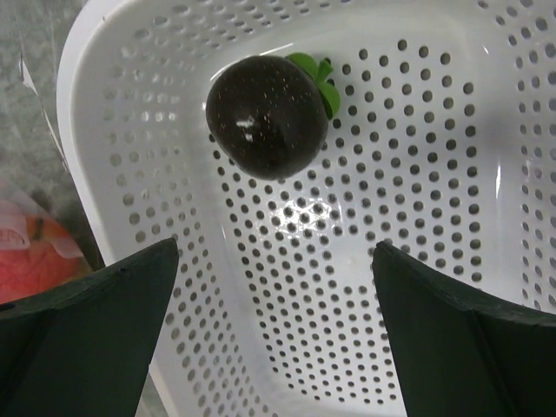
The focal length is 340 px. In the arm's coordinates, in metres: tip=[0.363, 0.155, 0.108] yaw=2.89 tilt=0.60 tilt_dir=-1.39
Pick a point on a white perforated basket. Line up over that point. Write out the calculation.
White perforated basket: at (435, 161)
Where the gripper would land: (314, 191)
Error right in the image ≈ 0.073 m
Error up in the image ≈ 0.024 m
Image right, in the arm's axes = (cos(yaw), sin(yaw)) = (cos(2.89), sin(2.89)) = (-0.969, 0.249)
Image up, in the arm's axes = (-sin(yaw), cos(yaw)) = (-0.249, -0.969)
Move = error right · image right + error up · image up = 0.073 · (-0.969, 0.249) + 0.024 · (-0.249, -0.969) = (-0.077, -0.005) m
Target = tip + move = (0.363, 0.155) + (-0.077, -0.005) = (0.286, 0.150) m
Length of the move = √((-0.077)² + (-0.005)²) = 0.077 m
Lined up before moving (within 0.02 m)? 0.077 ≥ 0.02, so no
